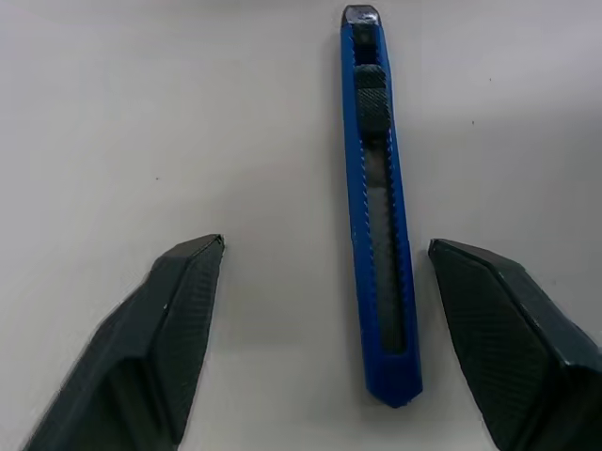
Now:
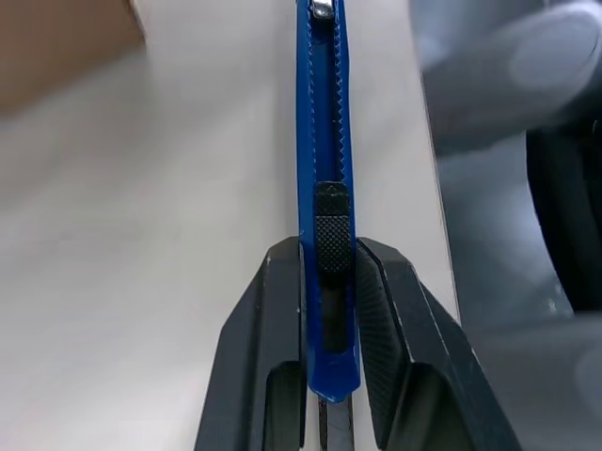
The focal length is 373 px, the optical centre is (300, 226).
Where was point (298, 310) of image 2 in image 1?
on the gripper
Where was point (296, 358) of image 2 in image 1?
on the gripper
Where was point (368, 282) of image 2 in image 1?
on the gripper
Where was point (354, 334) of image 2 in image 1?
on the gripper
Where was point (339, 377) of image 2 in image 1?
on the gripper
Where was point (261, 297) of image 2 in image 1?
on the gripper
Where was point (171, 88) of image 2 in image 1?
out of view
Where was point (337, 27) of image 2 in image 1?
moved
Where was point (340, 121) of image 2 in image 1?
moved
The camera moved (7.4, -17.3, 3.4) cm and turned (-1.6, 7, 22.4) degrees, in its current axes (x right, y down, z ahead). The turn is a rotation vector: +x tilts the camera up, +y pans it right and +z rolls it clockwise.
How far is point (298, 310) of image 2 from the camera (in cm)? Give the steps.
Same point in image 1: it moves with the camera, so can't triangulate
Depth ≈ 6.5 cm
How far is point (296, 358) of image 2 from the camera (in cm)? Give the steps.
Same point in image 1: it moves with the camera, so can't triangulate
Depth ≈ 5.9 cm
